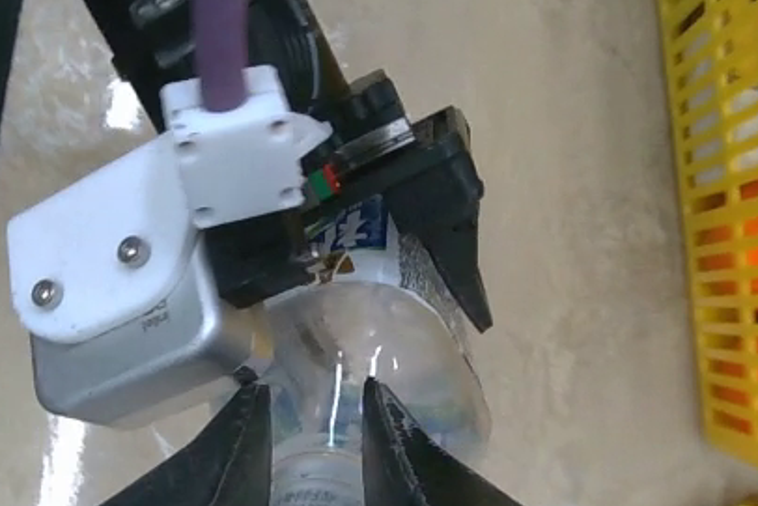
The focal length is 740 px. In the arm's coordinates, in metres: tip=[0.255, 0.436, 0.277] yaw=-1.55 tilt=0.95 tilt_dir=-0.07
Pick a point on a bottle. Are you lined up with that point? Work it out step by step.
Bottle: pixel (376, 316)
Going straight down, the gripper lands at: (263, 375)
Offset right in the image ≈ 0.014 m
Offset up in the image ≈ 0.017 m
Image right, in the arm's axes = (cos(yaw), sin(yaw)) = (cos(-1.55), sin(-1.55)) = (0.021, -1.000)
Image up, in the arm's axes = (-sin(yaw), cos(yaw)) = (1.000, 0.021)
Move = offset right × image right + offset up × image up = 0.014 × (0.021, -1.000) + 0.017 × (1.000, 0.021) = (0.017, -0.014) m
Goal = tip + move = (0.255, 0.436) + (0.017, -0.014) = (0.272, 0.422) m
Length of the move = √(0.017² + (-0.014)²) = 0.022 m
Lined up (within 0.02 m)? 0.022 ≥ 0.02, so no
